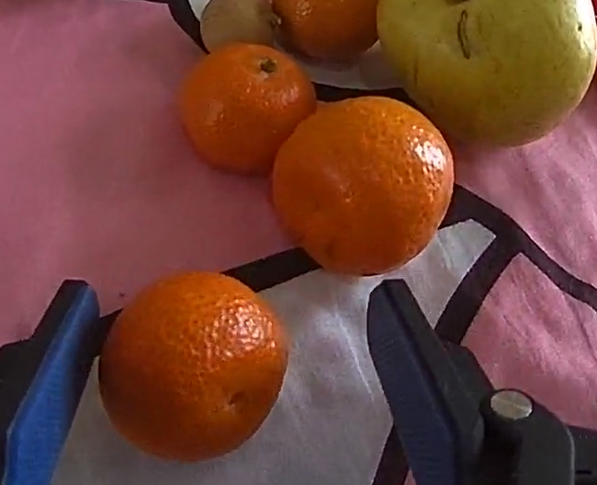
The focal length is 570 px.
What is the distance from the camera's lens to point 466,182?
17.4 centimetres

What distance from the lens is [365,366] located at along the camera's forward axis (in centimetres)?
13.9

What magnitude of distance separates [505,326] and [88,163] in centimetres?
12.4

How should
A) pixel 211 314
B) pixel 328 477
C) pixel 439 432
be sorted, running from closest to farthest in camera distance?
pixel 439 432 → pixel 211 314 → pixel 328 477

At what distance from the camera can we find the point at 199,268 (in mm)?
143

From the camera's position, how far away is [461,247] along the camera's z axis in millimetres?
162

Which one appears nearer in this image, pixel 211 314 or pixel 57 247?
pixel 211 314

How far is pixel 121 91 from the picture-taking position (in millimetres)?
167

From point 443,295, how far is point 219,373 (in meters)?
0.07

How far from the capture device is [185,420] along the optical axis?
0.10m

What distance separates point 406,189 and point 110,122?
0.300 feet

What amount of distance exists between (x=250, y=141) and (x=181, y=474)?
8.3cm

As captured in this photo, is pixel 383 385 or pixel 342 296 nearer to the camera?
pixel 383 385

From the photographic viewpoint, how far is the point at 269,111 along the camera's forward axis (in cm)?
14.2

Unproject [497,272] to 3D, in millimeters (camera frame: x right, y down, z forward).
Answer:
(58, 10, 160)

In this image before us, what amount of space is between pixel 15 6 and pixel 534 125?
182mm

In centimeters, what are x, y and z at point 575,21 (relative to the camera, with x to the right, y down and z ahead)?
(7.8, -5.7, 13.7)

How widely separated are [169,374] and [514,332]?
96 mm

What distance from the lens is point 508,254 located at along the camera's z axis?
163 millimetres

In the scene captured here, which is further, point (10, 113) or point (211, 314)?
point (10, 113)

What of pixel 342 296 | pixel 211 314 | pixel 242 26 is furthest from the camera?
pixel 242 26

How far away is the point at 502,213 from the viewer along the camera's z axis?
0.17 meters

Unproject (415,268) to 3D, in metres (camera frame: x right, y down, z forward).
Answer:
(0.032, 0.008, 0.156)
